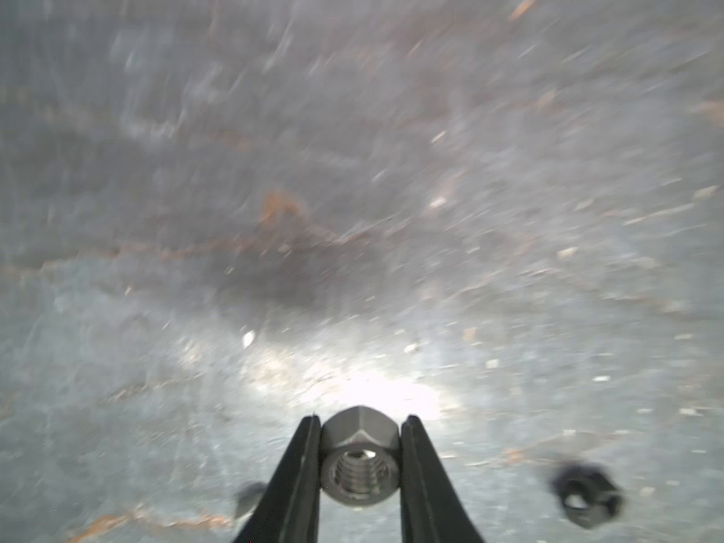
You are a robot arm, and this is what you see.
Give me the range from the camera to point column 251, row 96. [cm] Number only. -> 12.5
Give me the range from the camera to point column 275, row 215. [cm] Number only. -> 13.4
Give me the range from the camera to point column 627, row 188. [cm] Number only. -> 16.2
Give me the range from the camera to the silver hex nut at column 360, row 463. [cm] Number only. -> 9.1
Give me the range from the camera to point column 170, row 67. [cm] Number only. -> 11.8
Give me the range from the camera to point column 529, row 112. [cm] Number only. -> 14.6
